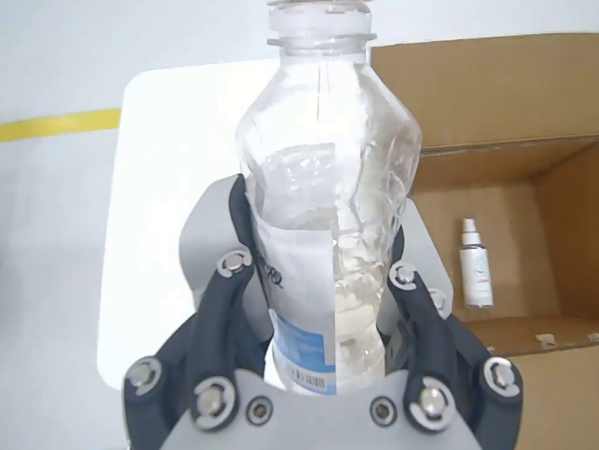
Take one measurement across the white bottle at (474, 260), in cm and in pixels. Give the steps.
Physical span ≈ 13.5 cm
Edges: (469, 218), (480, 308)
Apparent span = √((480 - 469)² + (308 - 218)²) = 91 px
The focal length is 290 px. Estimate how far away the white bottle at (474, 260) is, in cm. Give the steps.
Distance = focal length × physical span / apparent span = 290 × 13.5 / 91 = 43.0 cm
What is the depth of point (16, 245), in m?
1.143
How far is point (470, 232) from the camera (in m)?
0.444
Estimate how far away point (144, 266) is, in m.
0.499
